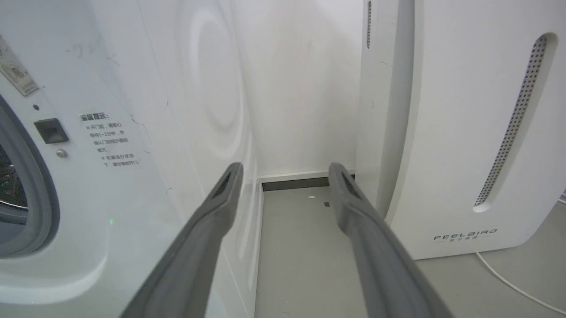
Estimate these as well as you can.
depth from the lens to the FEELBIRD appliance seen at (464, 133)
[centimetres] I'd say 34.0 centimetres.
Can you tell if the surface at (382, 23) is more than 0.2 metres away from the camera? Yes
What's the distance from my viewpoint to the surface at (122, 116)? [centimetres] It's about 16.1 centimetres away.
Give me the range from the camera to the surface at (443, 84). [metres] 0.306 metres from the camera.
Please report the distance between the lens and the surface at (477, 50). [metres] 0.283 metres, roughly.
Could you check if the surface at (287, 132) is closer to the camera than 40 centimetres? No
